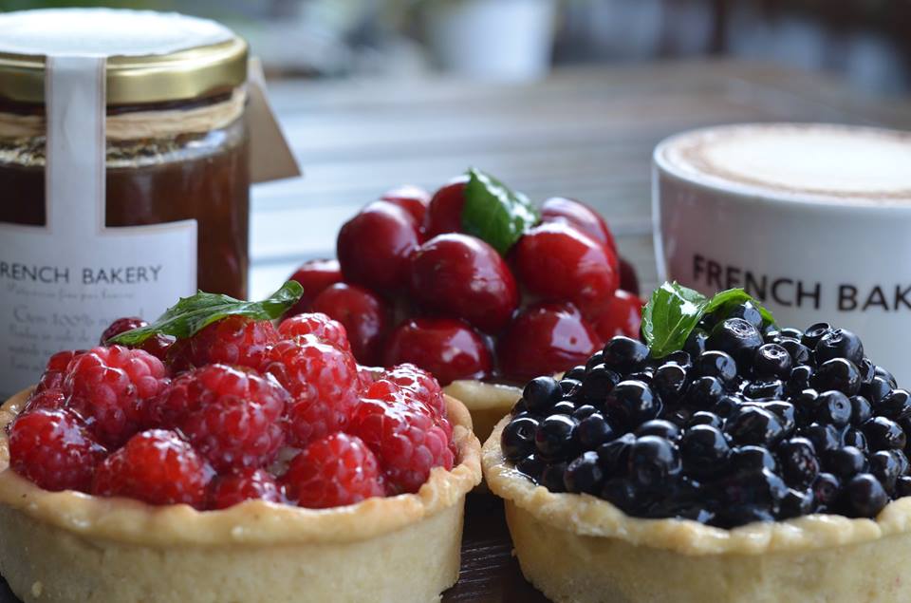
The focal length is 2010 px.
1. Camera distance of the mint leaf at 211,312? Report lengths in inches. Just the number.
14.5
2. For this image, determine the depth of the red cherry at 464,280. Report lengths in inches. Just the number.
16.4
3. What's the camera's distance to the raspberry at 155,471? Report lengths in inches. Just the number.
13.6
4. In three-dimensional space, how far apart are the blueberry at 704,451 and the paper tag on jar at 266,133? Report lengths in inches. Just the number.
7.7
